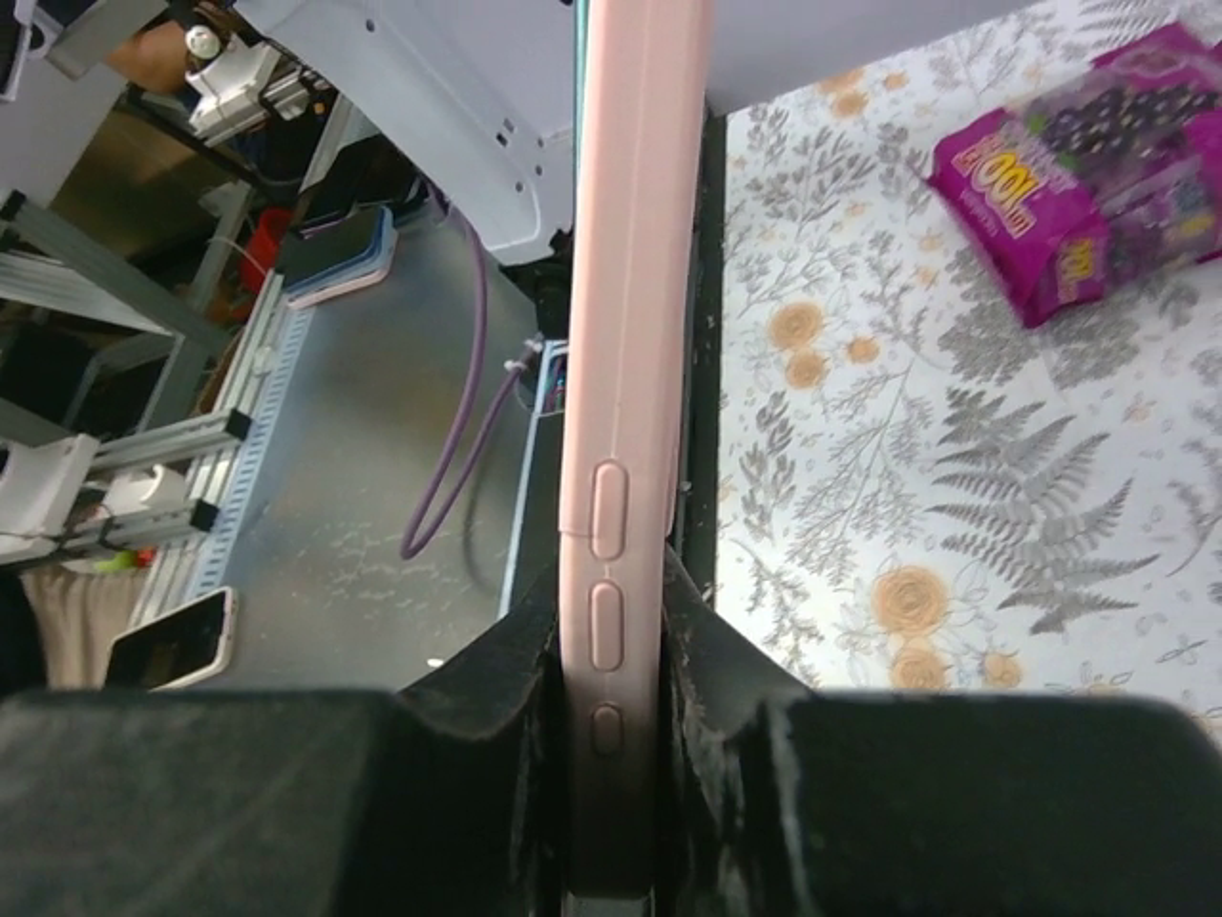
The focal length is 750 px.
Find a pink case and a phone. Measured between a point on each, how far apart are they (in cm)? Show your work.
Pink case: pixel (646, 65), depth: about 7.1 cm
Phone: pixel (184, 648), depth: about 66.7 cm
Offset across the image: about 44.2 cm
Depth offset = 66.7 - 7.1 = 59.6 cm
Straight-line distance = sqrt(offset across the image^2 + depth offset^2) = sqrt(44.2^2 + 59.6^2) = 74.2 cm
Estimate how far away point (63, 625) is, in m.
0.857
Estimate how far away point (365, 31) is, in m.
0.353
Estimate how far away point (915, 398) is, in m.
0.466
